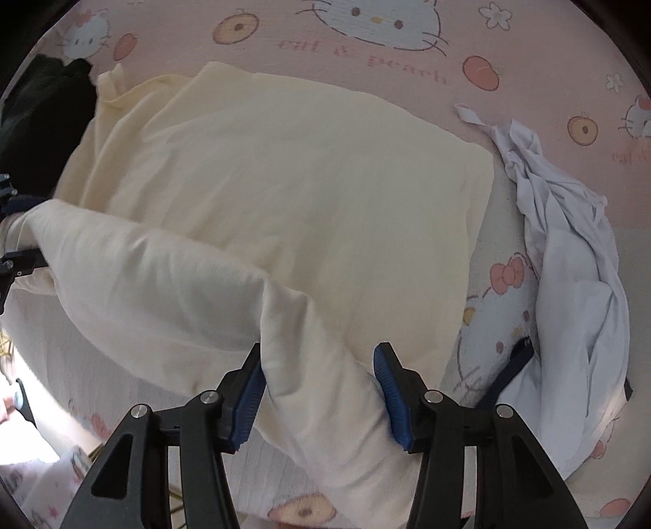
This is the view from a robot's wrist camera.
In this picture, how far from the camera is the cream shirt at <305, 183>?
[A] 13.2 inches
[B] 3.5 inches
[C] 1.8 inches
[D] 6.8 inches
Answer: D
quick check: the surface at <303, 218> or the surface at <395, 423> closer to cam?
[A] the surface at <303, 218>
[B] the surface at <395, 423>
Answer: B
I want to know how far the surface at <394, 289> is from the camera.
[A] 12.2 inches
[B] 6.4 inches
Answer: B
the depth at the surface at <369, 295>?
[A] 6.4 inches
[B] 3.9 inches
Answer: A
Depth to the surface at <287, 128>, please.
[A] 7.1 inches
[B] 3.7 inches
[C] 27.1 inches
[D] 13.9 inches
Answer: A
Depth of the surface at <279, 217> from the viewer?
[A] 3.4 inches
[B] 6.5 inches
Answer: B
